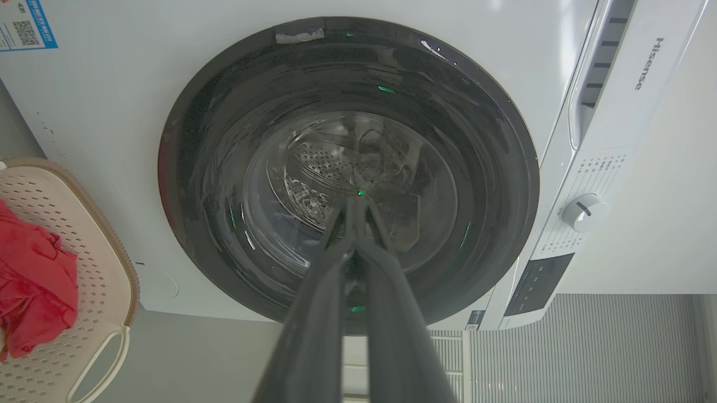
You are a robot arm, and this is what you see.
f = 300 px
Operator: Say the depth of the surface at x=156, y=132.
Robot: The camera is 38.5 cm from the surface at x=156, y=132.
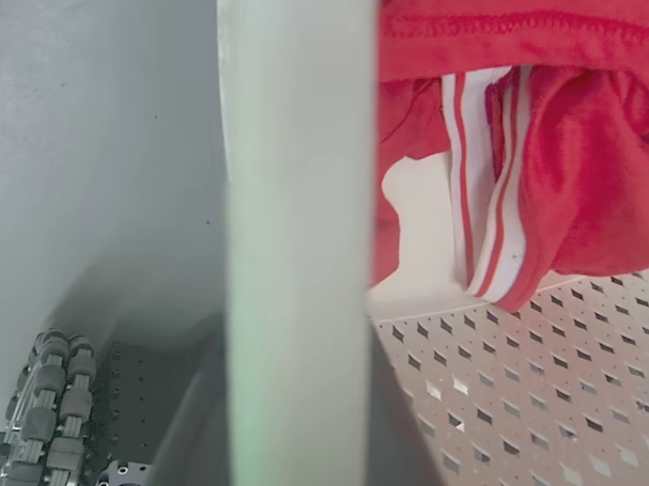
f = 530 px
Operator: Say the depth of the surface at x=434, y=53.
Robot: The camera is 16.1 cm from the surface at x=434, y=53.
